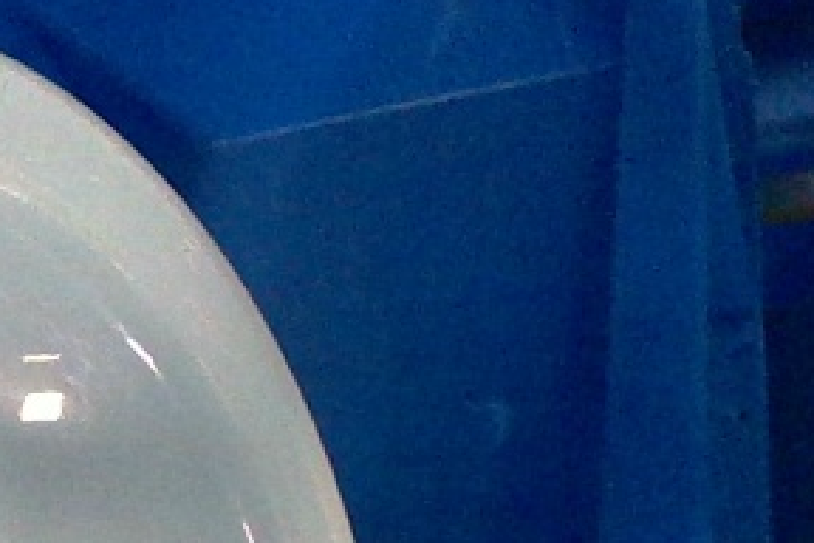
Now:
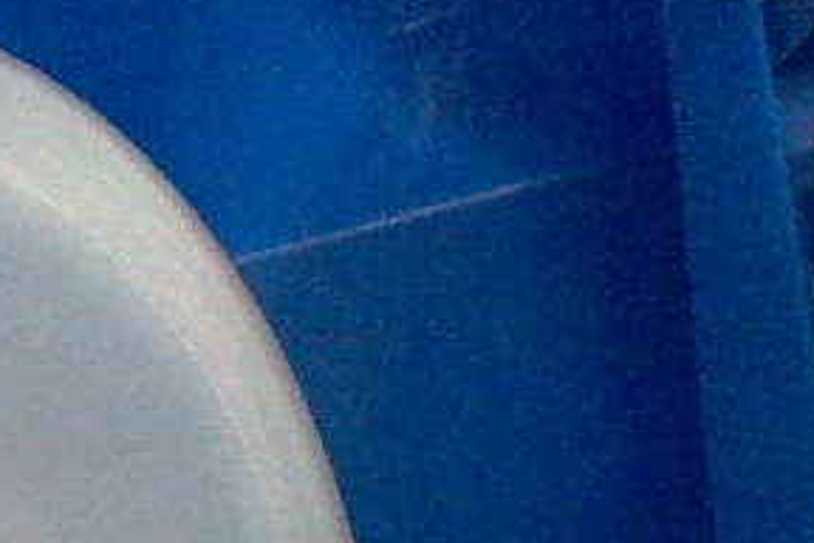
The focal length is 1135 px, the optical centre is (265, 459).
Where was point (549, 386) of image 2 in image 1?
[527, 244]
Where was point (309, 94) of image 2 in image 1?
out of view
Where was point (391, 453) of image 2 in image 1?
[386, 294]
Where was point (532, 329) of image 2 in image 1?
[518, 198]
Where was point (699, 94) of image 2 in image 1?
out of view
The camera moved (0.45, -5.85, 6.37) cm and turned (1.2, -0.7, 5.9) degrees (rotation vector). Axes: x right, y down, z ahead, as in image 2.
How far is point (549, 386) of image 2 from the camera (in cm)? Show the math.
Same point in image 1: (527, 244)
Lens distortion: small
With the camera's turn undone = (527, 244) rotated by (-1.2, 0.7, -5.9) degrees = (518, 242)
Shift in y = 242 - 386 = -144 px
Pixels from centre = 242 - 459 = -217 px
Depth = (focal length * move down - pixels from centre * move ahead) / shift = (1135 * (-5.85) - (-217) * 6.37) / (-144) = (-6639.75 - (-1382.29)) / (-144) = -5257.46 / (-144) = 36.5 cm
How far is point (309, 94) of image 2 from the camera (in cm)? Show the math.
Same point in image 1: out of view, so can't triangulate
Depth by eye: about 38.8 cm
